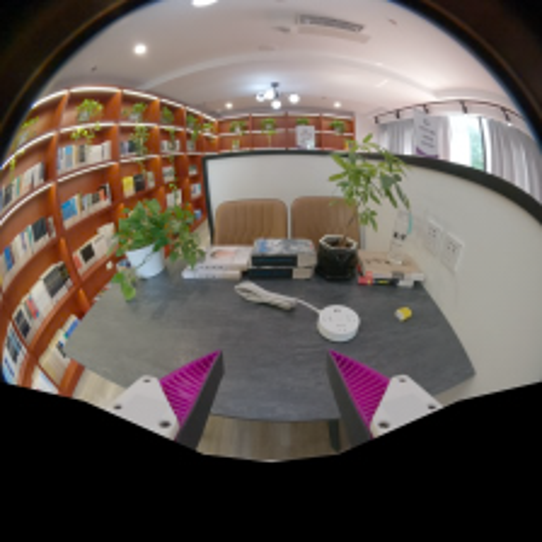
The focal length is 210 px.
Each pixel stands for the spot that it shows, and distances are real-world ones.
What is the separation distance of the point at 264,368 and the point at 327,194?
4.992 ft

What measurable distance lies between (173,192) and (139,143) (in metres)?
1.101

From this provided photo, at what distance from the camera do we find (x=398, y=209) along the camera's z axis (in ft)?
2.589

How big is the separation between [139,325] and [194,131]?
12.431 feet

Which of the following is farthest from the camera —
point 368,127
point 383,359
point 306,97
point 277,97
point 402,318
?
point 368,127

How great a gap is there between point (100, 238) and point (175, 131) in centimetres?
216.8

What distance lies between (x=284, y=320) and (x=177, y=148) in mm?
3425

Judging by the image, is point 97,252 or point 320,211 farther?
point 97,252

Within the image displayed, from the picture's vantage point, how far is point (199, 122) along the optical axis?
3199mm

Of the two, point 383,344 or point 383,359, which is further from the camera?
point 383,344

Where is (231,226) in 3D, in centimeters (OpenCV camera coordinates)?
(-22.8, -24.9, 116.3)

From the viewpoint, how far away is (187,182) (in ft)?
10.152

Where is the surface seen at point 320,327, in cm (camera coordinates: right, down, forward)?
(11.5, 13.4, 47.4)

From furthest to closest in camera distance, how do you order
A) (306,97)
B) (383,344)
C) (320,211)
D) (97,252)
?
(306,97), (97,252), (320,211), (383,344)

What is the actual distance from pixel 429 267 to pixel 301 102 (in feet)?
14.280

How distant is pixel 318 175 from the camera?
5.006ft

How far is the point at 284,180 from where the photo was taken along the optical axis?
1.568 meters

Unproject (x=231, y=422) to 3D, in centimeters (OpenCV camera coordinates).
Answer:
(-21.9, 82.4, 91.2)

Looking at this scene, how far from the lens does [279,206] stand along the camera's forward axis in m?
1.120

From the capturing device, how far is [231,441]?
0.806 metres

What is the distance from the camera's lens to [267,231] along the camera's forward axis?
1.162 metres

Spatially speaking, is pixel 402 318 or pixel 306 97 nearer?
pixel 402 318

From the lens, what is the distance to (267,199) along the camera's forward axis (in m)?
1.132
